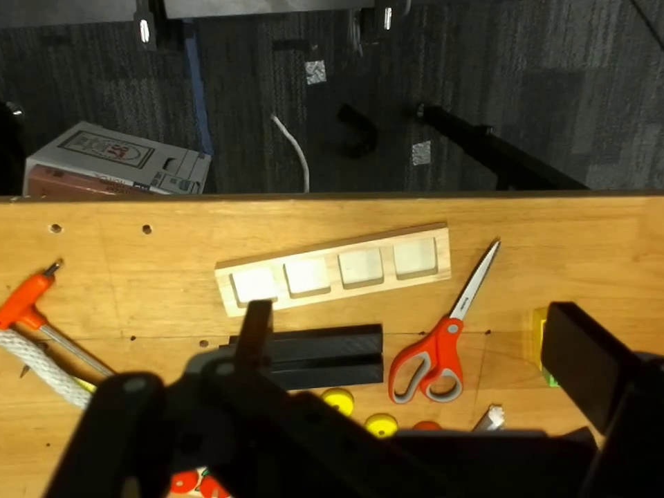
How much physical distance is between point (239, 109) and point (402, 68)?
41.5 centimetres

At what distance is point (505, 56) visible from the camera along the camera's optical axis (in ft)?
4.114

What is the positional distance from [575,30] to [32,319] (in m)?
1.298

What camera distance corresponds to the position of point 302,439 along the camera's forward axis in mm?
85

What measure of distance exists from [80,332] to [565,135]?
1279 millimetres

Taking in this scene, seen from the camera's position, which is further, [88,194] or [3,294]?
[88,194]

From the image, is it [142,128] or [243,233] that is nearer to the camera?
[243,233]

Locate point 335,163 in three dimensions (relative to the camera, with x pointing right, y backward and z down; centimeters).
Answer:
(0.7, -134.6, -22.6)

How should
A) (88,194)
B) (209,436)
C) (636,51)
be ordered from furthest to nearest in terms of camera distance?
(636,51) → (88,194) → (209,436)

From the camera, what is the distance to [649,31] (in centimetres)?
125.4

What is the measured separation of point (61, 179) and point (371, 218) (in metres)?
0.834

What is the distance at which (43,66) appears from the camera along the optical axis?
1.191m

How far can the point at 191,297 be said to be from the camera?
48.4 centimetres

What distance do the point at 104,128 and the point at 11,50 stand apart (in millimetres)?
257

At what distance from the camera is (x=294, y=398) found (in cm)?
9.6

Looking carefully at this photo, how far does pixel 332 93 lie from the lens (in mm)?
1262

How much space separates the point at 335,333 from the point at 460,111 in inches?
38.28

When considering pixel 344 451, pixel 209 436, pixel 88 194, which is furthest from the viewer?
pixel 88 194

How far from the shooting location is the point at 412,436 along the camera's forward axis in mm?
101

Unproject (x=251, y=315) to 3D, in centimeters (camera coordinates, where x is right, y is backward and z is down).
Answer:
(-2.3, -14.3, 1.9)

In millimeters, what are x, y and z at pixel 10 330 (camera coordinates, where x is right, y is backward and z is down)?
(-306, -473, 78)

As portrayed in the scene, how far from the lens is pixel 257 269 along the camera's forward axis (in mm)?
469

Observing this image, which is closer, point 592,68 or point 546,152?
point 592,68
